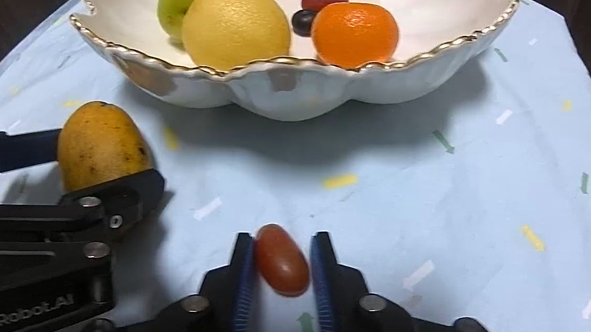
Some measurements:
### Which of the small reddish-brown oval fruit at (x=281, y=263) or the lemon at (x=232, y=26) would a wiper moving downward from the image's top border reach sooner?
the lemon

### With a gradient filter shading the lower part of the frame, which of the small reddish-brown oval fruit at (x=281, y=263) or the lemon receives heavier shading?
the small reddish-brown oval fruit

